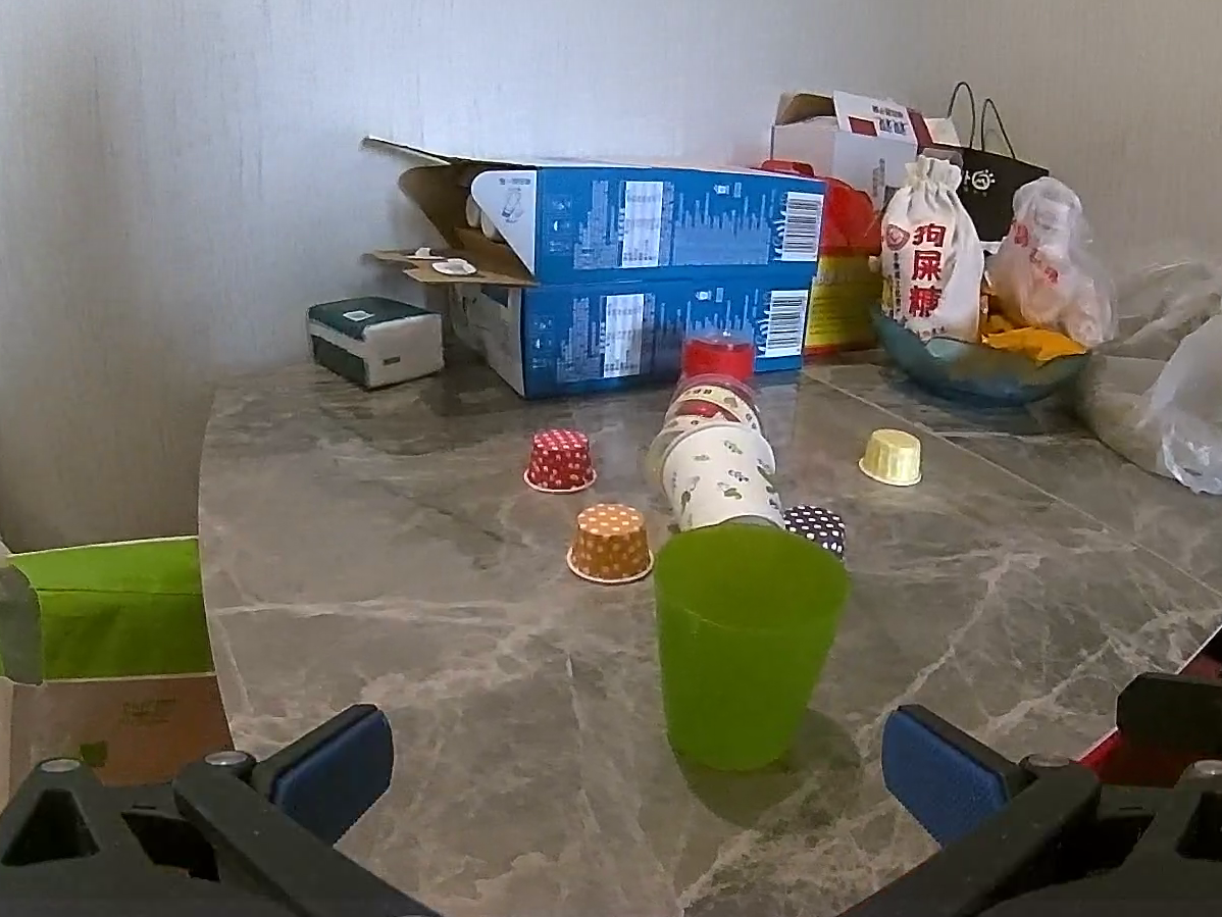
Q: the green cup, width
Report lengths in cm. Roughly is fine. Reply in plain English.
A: For the green cup, the width is 6 cm.
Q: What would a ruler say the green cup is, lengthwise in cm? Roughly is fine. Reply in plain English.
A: Physically, the green cup is about 10 cm in length.
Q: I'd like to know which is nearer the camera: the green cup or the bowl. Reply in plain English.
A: In this photo, of the green cup and the bowl, the one closer to the camera is the green cup.
